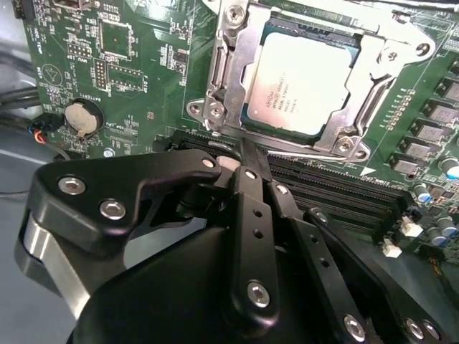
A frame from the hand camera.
> Suppose something hits the cpu on the side opposite the coin battery @ (81,118). Does the cpu move right or left in the image?
left
> Dragging the mouse pointer from the cpu to the coin battery @ (81,118) in this image, which way would it move, right or left?
left
